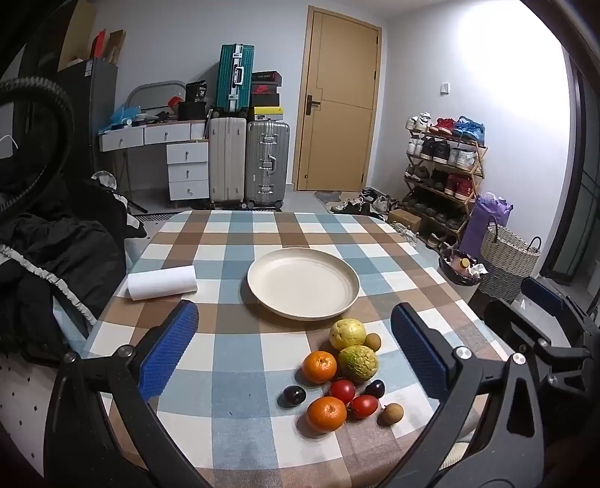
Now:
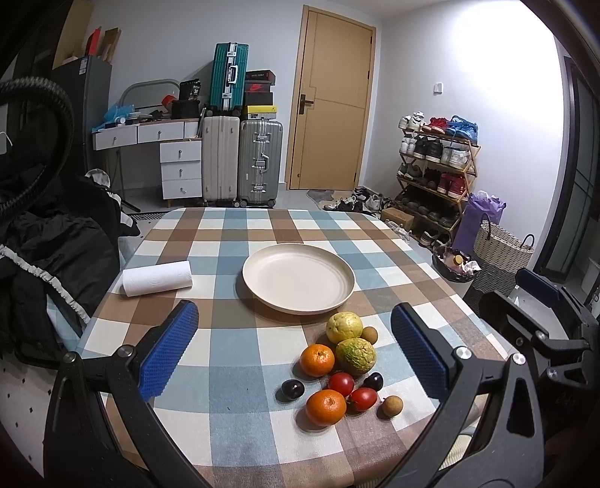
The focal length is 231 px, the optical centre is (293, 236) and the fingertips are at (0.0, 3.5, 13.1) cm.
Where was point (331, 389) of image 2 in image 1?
[332, 396]
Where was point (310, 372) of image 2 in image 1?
[312, 378]
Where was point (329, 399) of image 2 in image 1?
[329, 406]
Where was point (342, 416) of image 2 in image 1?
[342, 423]
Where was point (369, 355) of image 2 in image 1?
[371, 363]
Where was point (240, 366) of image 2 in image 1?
[243, 372]
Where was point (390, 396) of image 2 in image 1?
[391, 404]
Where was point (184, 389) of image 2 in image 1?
[187, 393]
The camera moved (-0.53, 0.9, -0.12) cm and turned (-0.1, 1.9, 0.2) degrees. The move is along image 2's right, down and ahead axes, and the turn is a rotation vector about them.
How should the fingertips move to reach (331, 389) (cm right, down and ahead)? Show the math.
In image 1: (332, 396)
Lens distortion: too large to triangulate
Depth by eye: about 23.2 cm
Right of the camera: about 4.6 cm
Down from the camera: about 18.5 cm
From the fingertips = (right, down, depth) - fingertips = (4.6, 18.5, 23.2) - (0.0, 3.5, 13.1) = (4.6, 15.0, 10.1) cm
If I closed now, would that point be between the fingertips? no
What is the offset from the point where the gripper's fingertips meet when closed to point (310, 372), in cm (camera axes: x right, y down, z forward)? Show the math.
In image 1: (312, 378)
Lens distortion: too large to triangulate
Depth by eye: about 25.3 cm
Right of the camera: about 2.1 cm
Down from the camera: about 17.0 cm
From the fingertips = (right, down, depth) - fingertips = (2.1, 17.0, 25.3) - (0.0, 3.5, 13.1) = (2.1, 13.5, 12.2) cm
If I closed now, would that point be between the fingertips? no
